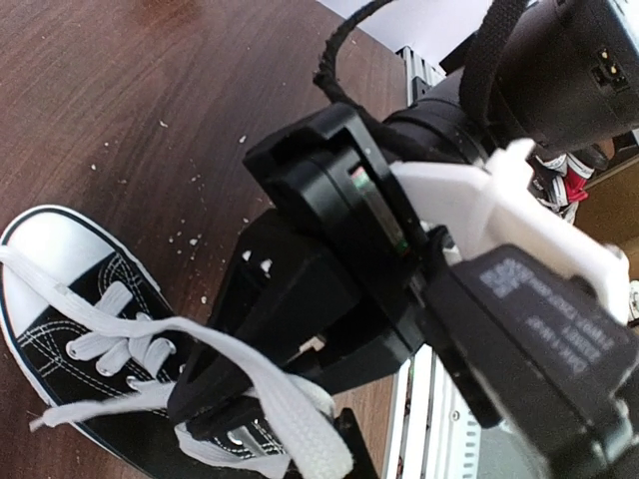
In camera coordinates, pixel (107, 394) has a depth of 12.5 cm.
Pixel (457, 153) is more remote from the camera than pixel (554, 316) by 7.3 cm.
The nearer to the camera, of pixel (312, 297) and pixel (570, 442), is pixel (570, 442).
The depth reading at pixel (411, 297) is 10.1 cm.
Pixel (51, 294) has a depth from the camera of 11.6 cm.
